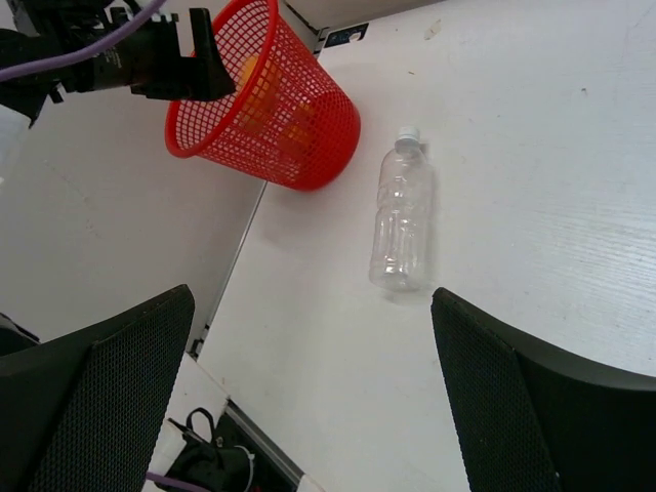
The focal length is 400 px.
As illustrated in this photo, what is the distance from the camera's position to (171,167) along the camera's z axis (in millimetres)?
739

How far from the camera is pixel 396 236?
507 mm

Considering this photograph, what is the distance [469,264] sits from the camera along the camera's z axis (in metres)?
0.45

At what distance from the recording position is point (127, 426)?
0.338 feet

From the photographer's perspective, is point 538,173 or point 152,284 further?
point 152,284

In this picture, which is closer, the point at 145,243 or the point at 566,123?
the point at 566,123

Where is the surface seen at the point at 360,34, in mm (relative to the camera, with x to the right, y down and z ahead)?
(58, -393, 719)

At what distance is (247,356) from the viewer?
662 millimetres

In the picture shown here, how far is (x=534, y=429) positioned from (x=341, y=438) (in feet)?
1.51

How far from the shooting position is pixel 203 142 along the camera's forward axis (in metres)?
0.49

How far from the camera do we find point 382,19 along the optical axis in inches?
27.07

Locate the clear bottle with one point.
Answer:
[402, 210]

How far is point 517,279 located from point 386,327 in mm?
163

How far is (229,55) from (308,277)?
38.0 centimetres

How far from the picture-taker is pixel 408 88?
59.5cm

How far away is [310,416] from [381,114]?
0.45m

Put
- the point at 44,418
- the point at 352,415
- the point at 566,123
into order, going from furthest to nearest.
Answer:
the point at 352,415 → the point at 566,123 → the point at 44,418

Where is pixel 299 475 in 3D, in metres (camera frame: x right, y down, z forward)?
(-0.037, 0.289, 0.517)
